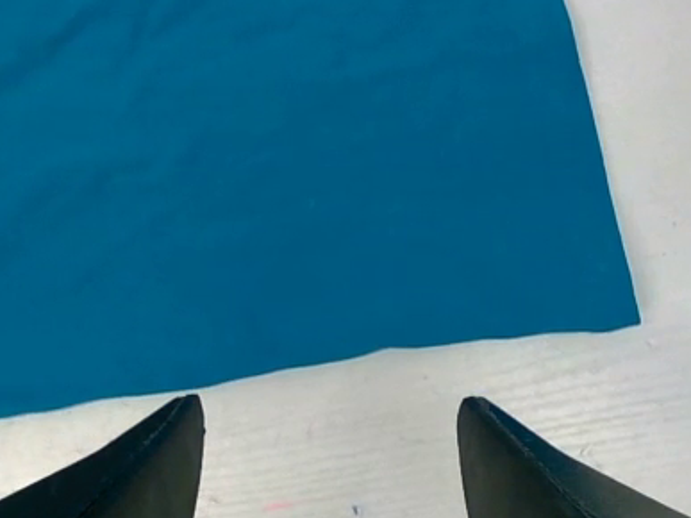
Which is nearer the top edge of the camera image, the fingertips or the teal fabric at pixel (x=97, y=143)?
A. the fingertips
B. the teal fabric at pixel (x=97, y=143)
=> B. the teal fabric at pixel (x=97, y=143)
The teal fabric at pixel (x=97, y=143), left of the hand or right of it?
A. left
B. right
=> A. left
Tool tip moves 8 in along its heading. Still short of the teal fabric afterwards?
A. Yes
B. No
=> B. No
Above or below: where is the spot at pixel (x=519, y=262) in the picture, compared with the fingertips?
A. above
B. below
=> A. above
